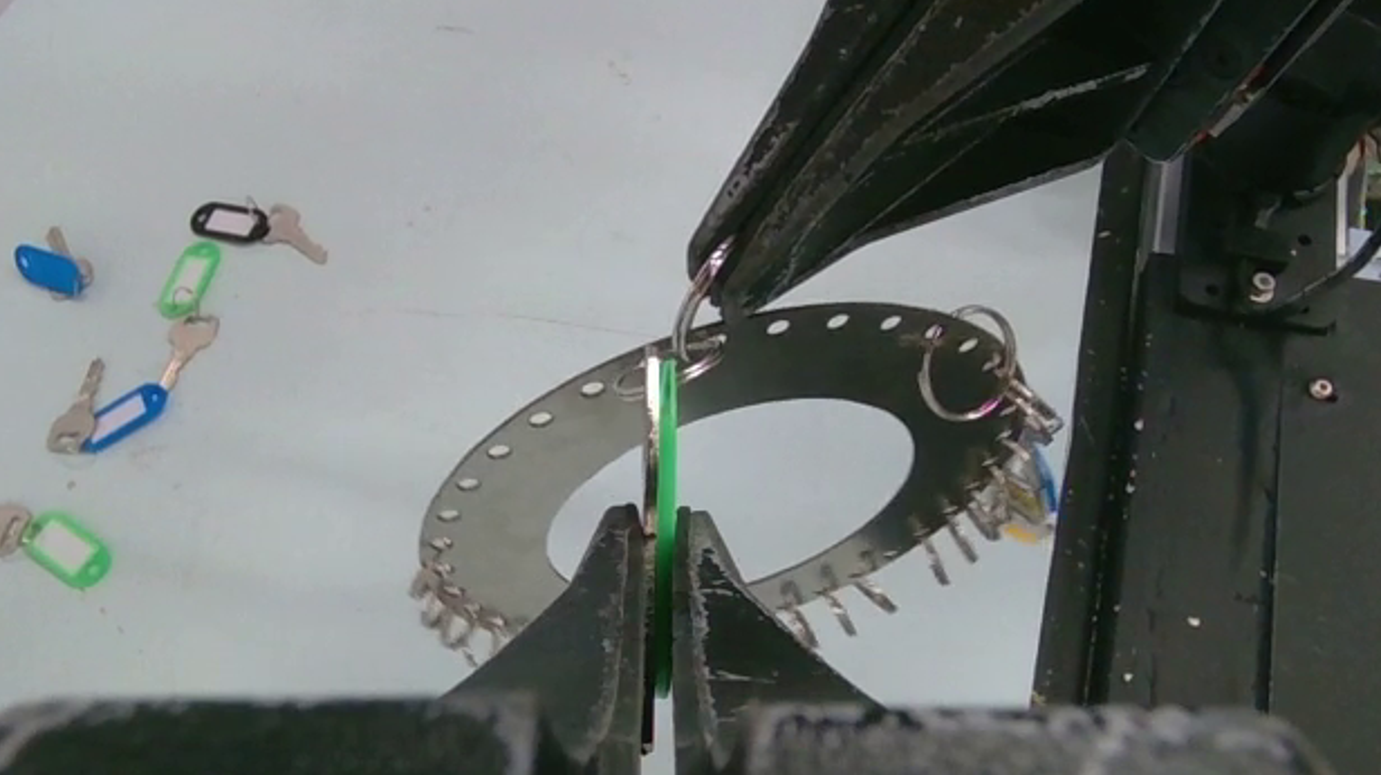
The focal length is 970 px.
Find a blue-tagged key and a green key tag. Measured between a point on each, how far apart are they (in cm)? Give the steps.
Blue-tagged key: at (135, 408), depth ≈ 48.1 cm
Green key tag: at (63, 547), depth ≈ 45.1 cm
Offset in the image plane ≈ 6.8 cm
Depth offset = 48.1 − 45.1 = 3.0 cm
Total distance = √(offset in the image plane² + depth offset²) = √(6.8² + 3.0²) = 7.4 cm
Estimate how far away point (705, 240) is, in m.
0.154
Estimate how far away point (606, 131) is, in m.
0.545
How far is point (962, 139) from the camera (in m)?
0.161
